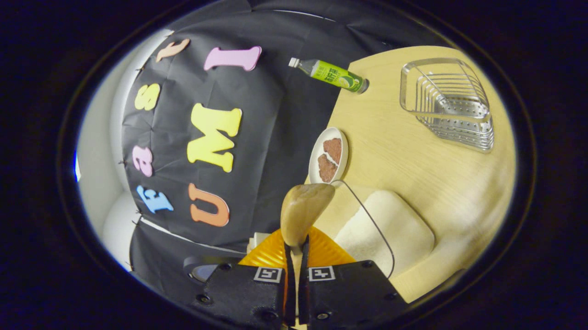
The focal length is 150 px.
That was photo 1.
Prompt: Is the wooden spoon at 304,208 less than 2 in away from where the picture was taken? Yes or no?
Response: no

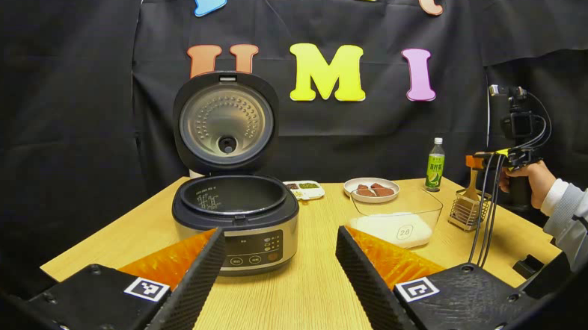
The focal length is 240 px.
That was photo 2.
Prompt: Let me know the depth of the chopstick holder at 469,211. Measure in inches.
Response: roughly 19.0 in

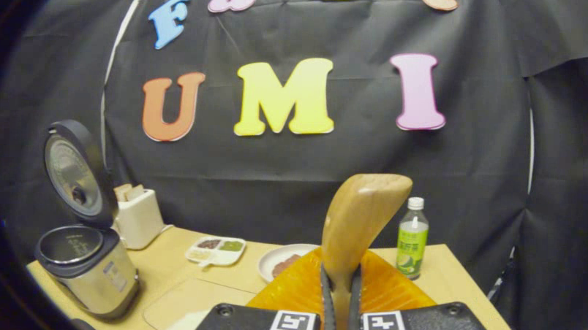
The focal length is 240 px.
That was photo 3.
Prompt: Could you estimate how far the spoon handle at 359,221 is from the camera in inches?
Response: roughly 3.6 in

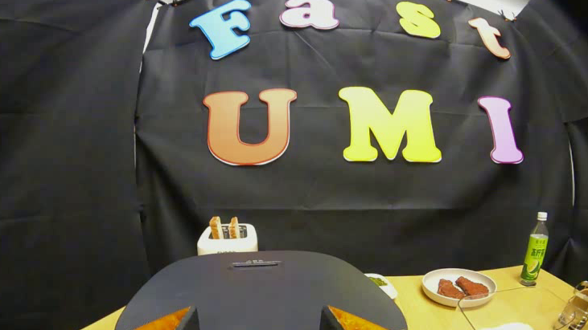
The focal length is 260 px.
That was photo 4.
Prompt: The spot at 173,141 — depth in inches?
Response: roughly 32.1 in

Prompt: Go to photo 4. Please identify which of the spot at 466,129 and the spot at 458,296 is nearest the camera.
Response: the spot at 458,296

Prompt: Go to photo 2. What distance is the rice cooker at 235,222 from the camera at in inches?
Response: roughly 14.1 in

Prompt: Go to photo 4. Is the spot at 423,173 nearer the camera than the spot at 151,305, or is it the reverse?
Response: the spot at 151,305

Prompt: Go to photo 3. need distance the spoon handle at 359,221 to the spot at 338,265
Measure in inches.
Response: roughly 1.1 in

